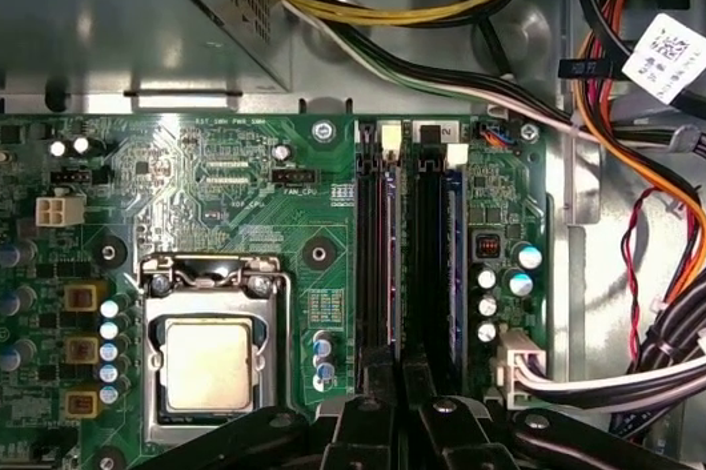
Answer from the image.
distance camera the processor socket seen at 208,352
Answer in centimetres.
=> 18.0
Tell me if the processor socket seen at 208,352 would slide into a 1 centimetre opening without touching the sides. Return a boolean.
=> False
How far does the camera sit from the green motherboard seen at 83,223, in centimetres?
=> 18.7
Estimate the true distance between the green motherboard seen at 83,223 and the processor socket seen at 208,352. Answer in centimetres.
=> 6.4
